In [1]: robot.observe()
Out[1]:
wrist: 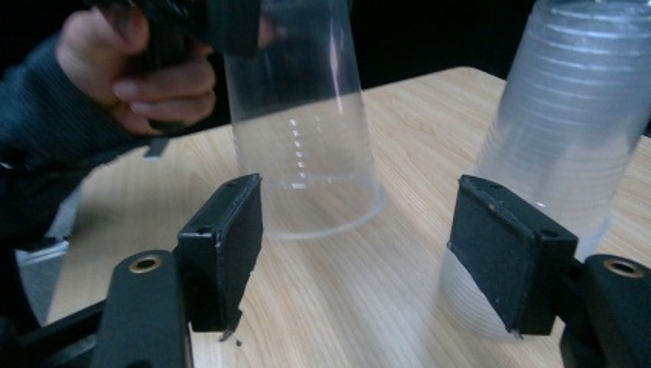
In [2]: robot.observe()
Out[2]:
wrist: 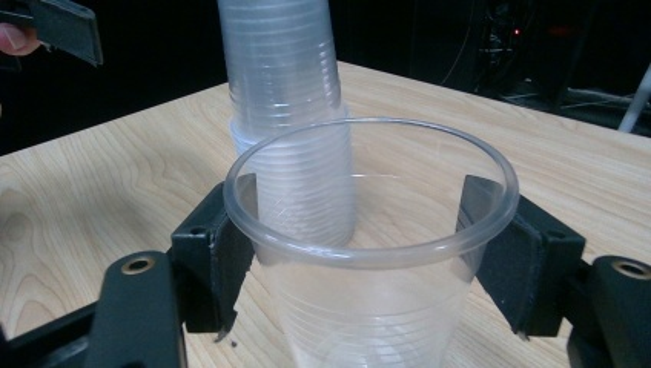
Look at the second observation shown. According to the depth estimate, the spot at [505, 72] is 1.672 metres from the camera.
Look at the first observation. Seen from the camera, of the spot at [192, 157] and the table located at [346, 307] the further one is the spot at [192, 157].
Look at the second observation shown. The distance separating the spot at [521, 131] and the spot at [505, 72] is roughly 1.596 metres.
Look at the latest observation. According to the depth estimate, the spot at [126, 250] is 0.245 metres from the camera.
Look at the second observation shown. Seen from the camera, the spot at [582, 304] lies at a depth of 0.064 metres.
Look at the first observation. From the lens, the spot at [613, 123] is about 0.123 metres away.
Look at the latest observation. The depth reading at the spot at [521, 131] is 0.340 metres.
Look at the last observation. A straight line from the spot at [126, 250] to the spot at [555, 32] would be 1.857 metres long.
